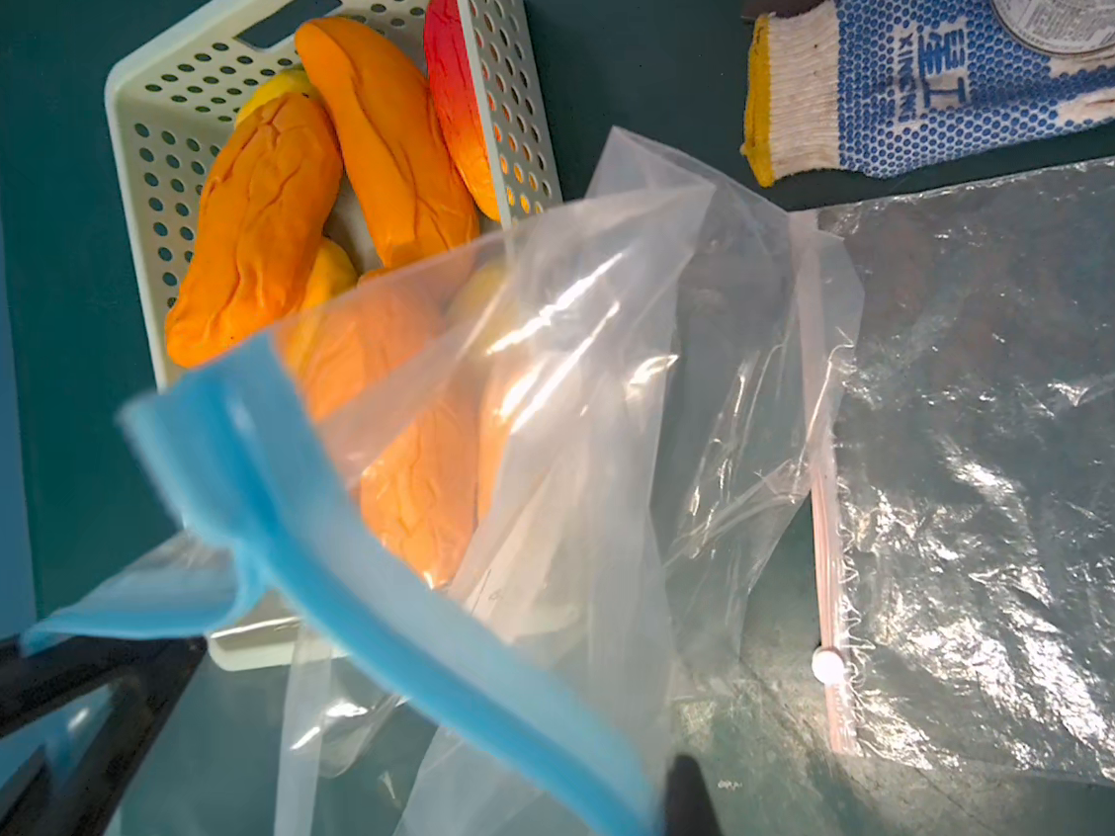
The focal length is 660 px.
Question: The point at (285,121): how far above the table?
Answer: 72 mm

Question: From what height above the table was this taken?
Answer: 347 mm

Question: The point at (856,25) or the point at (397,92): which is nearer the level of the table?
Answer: the point at (856,25)

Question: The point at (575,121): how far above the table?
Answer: 0 mm

